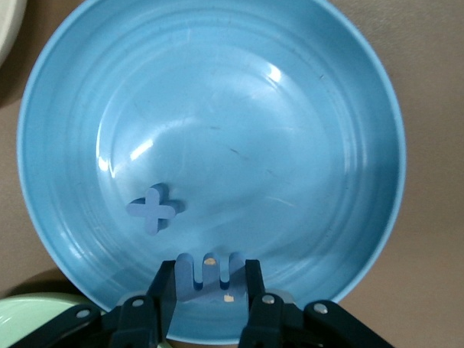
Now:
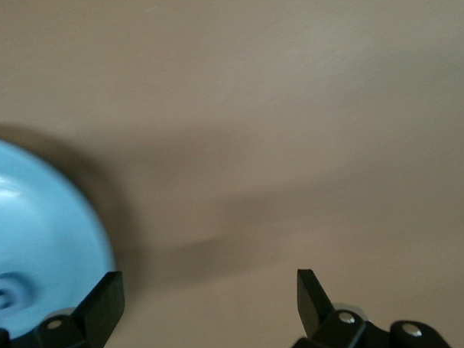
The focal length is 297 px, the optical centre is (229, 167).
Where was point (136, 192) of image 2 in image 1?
[390, 37]
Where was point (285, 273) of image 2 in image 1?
out of view
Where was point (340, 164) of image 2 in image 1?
out of view
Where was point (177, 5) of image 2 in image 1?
out of view
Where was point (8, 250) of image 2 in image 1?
[232, 149]
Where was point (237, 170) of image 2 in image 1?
out of view
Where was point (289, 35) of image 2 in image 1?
out of view
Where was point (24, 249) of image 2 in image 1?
[252, 145]
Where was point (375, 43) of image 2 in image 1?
out of view
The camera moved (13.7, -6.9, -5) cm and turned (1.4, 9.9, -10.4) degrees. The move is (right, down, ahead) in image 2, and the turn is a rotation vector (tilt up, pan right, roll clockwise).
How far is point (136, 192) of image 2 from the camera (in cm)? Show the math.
Same point in image 1: (390, 37)
Lens distortion: small
Corrected for the turn = (390, 37) rotated by (-1.4, -9.9, 10.4) degrees = (346, 79)
Parallax in x = 346 - 136 = 210 px
Pixels from centre = 346 - 229 = 117 px
Depth = (focal length * move right - pixels from centre * move ahead) / parallax = (297 * 13.7 - 117 * (-5)) / 210 = (4068.9 - (-585)) / 210 = 4653.9 / 210 = 22.2 cm
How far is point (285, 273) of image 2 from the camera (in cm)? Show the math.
Same point in image 1: out of view, so can't triangulate
Depth ~ 23.9 cm
